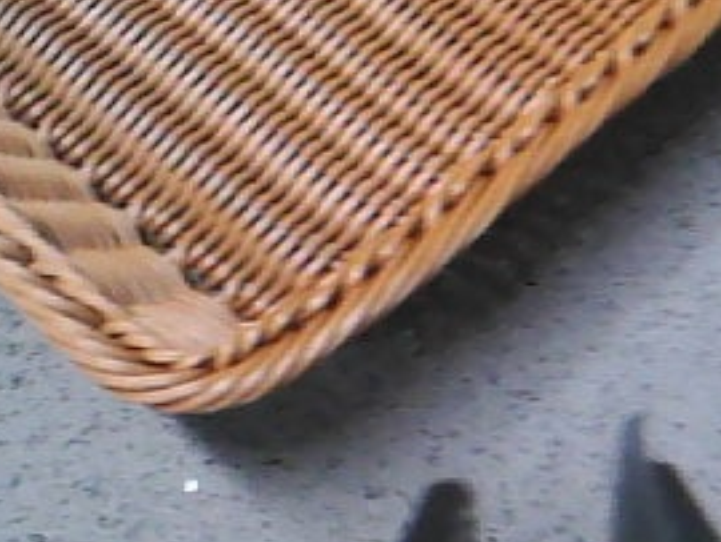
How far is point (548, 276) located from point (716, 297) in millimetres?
47

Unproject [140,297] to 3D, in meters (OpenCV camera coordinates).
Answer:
(-0.051, 0.006, 0.317)

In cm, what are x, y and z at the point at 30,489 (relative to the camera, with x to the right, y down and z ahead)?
(-8.2, 5.5, 34.9)

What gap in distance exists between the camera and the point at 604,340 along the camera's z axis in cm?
35.0

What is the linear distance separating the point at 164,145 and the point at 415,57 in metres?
0.077

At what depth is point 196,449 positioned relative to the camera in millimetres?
348

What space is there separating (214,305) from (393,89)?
0.086 metres

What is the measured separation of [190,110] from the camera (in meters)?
0.388

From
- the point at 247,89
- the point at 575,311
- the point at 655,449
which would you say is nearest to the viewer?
the point at 655,449

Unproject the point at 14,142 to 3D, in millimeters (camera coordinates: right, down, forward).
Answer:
(-93, -35, 372)

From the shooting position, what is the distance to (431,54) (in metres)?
0.390

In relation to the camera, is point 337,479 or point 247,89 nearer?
point 337,479

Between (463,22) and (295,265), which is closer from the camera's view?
(295,265)

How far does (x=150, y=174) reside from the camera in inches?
14.84

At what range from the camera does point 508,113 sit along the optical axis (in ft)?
1.235

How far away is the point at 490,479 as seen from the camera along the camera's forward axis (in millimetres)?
335

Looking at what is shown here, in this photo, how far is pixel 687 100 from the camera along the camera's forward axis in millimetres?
385

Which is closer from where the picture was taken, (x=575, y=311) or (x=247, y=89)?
(x=575, y=311)

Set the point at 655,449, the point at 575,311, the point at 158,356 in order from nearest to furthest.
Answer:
the point at 158,356, the point at 655,449, the point at 575,311

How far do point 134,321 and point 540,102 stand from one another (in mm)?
105

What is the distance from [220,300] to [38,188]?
0.174ft

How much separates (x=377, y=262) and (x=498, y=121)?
0.321 ft

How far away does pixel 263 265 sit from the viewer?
1.177 ft
